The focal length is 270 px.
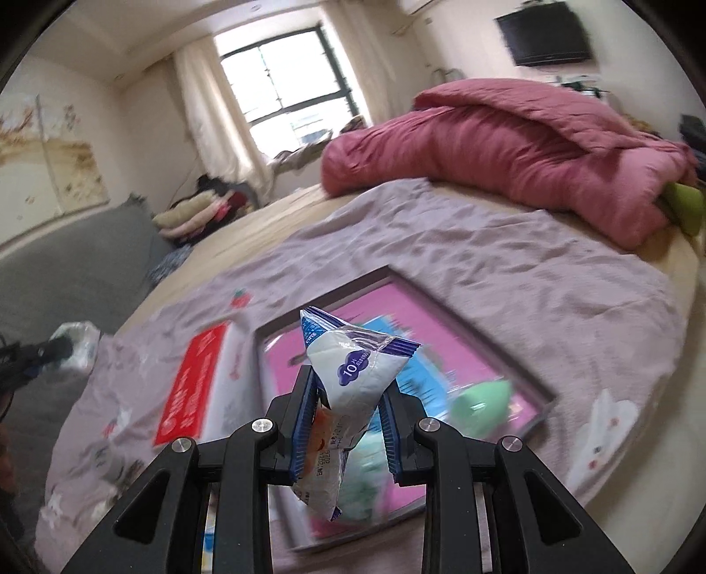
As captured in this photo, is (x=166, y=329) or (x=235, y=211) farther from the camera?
(x=235, y=211)

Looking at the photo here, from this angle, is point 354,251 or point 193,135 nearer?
point 354,251

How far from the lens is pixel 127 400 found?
0.396 meters

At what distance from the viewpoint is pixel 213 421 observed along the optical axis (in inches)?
7.77

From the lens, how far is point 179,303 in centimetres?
65.5

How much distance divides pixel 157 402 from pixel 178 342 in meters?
0.181

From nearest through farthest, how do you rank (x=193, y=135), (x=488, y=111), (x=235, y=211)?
(x=488, y=111) < (x=235, y=211) < (x=193, y=135)

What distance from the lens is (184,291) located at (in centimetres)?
80.8

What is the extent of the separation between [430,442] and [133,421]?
51.1 centimetres

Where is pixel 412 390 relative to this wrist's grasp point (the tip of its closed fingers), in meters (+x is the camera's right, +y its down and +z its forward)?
(0.060, 0.047, 0.114)

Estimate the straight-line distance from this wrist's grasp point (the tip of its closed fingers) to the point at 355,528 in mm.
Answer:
128

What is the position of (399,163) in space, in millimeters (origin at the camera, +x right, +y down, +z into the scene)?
(180, -484, 853)

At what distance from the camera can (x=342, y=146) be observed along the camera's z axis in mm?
1022

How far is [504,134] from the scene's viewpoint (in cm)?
44.3

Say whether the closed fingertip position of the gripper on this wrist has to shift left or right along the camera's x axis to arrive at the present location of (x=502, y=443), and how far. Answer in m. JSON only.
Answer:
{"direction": "right", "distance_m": 0.044}

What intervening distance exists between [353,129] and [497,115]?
8.669ft

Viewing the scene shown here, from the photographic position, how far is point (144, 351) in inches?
21.28

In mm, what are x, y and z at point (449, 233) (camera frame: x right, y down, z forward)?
(174, -119, 438)

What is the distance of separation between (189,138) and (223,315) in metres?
2.743

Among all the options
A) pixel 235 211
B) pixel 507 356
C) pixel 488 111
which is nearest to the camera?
pixel 507 356

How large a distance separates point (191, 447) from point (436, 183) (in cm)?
94.6

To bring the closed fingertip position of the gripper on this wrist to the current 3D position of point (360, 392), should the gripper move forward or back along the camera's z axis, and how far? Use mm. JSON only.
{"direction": "back", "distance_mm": 32}

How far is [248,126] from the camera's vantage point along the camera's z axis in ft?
7.020

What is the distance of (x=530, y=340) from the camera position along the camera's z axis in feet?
0.730

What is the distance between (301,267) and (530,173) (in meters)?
0.520

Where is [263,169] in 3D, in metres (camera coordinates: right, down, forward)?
(-0.841, -1.314, 2.387)

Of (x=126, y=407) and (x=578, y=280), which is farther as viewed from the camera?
(x=126, y=407)
